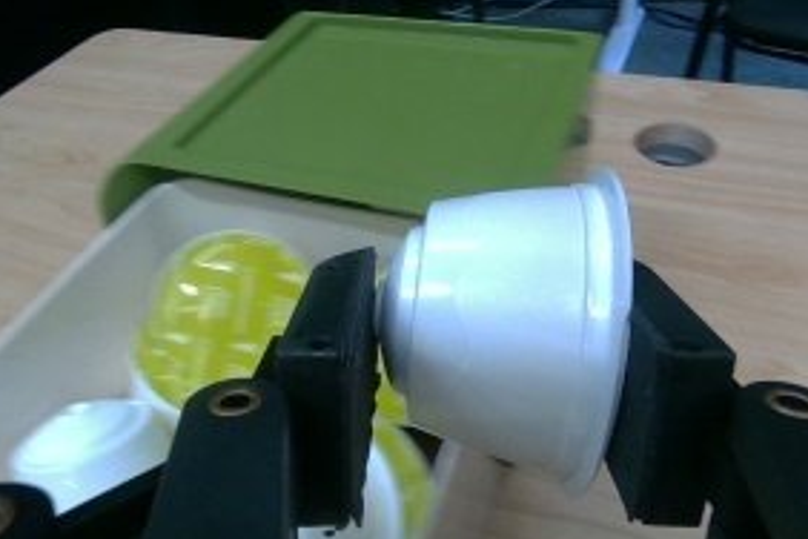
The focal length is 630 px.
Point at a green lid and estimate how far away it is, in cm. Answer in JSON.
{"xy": [388, 113], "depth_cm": 21.9}
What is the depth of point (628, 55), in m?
1.690
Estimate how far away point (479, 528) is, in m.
0.225
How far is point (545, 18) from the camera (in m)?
1.881
